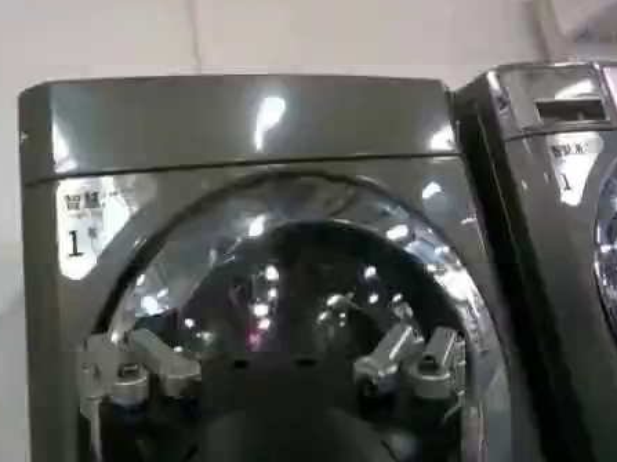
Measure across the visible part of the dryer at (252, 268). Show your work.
Physical size ≈ 63.4 cm
Edges: (25, 268), (490, 268)
Size in the image = 490 − 25 = 465 px
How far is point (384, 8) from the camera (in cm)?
170.7
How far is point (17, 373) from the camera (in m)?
1.036
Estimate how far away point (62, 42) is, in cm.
129.4
